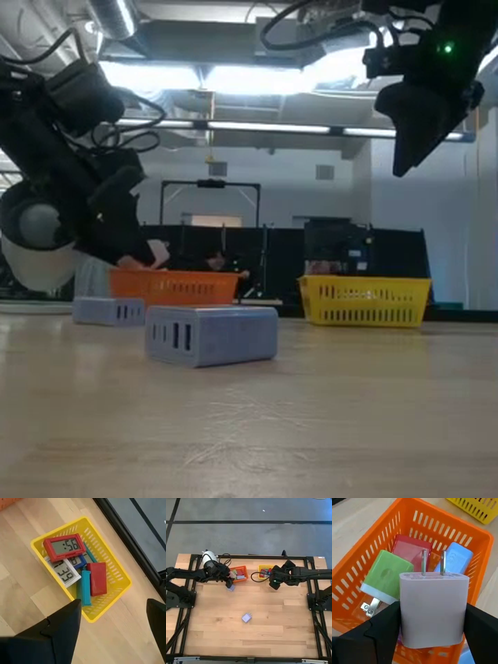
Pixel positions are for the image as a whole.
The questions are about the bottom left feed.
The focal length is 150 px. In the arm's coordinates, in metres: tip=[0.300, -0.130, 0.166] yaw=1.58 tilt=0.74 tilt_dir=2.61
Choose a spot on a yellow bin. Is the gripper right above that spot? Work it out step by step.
Yellow bin: at (119, 583)
Spot straight below the gripper: (65, 613)
Offset right in the image ≈ 0.097 m
Offset up in the image ≈ 0.059 m
Image right, in the arm's axes = (cos(yaw), sin(yaw)) = (cos(1.58), sin(1.58)) = (-0.009, 1.000)
Image up, in the arm's axes = (-sin(yaw), cos(yaw)) = (-1.000, -0.009)
Move = offset right × image right + offset up × image up = 0.097 × (-0.009, 1.000) + 0.059 × (-1.000, -0.009) = (-0.060, 0.096) m
Target = tip + move = (0.300, -0.130) + (-0.060, 0.096) = (0.240, -0.034) m
Length of the move = √((-0.060)² + 0.096²) = 0.113 m
Lined up (within 0.02 m)? 0.113 ≥ 0.02, so no
